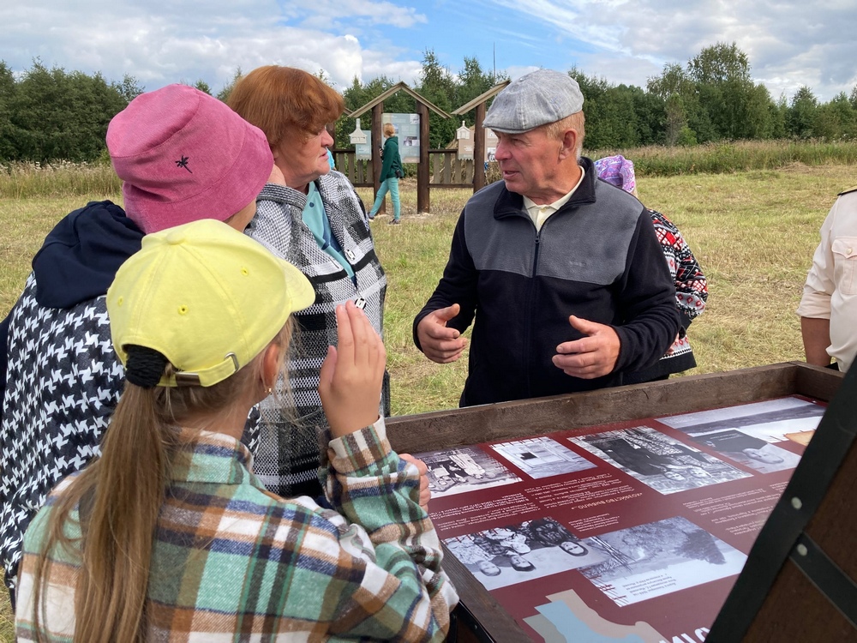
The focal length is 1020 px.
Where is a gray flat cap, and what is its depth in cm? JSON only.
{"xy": [534, 102], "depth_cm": 219.4}
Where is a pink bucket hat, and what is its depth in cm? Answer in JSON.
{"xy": [186, 159], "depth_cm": 164.2}
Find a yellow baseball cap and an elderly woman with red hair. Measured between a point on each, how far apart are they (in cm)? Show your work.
Yellow baseball cap: at (203, 301), depth ≈ 129.6 cm
Elderly woman with red hair: at (313, 247), depth ≈ 208.3 cm
Difference across the image ≈ 13.6 cm
Depth difference = 208.3 − 129.6 = 78.7 cm
Total distance = √(difference across the image² + depth difference²) = √(13.6² + 78.7²) = 79.9 cm
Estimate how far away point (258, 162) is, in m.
1.73
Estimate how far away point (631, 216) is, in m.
2.18
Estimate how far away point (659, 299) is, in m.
2.17
